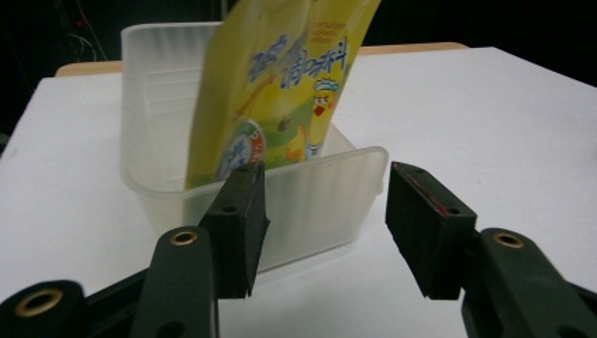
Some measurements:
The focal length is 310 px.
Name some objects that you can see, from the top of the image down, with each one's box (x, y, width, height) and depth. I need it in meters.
- yellow plastic pouch: [186, 0, 194, 189], 0.146 m
- translucent plastic bin: [121, 23, 268, 247], 0.171 m

